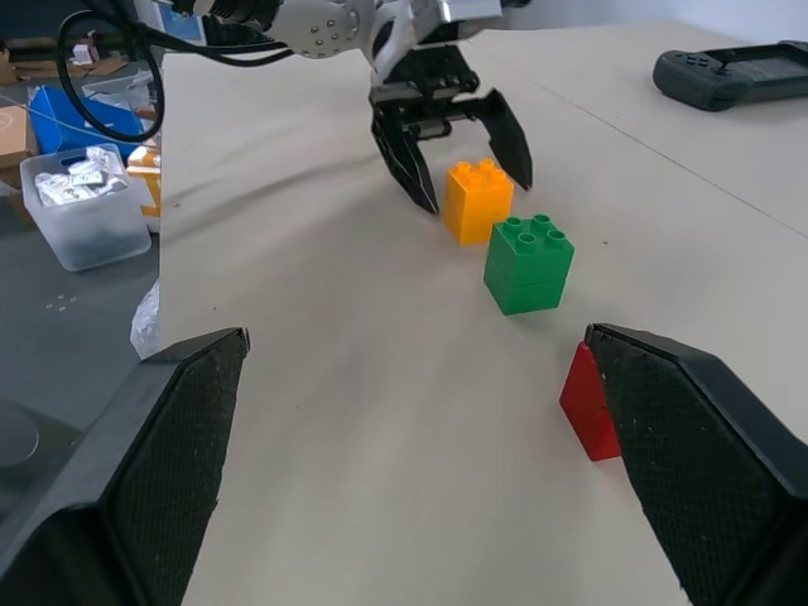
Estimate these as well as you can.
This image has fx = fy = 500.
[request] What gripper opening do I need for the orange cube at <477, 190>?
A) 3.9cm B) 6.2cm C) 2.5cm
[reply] A)
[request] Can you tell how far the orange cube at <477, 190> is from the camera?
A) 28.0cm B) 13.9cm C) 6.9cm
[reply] A)
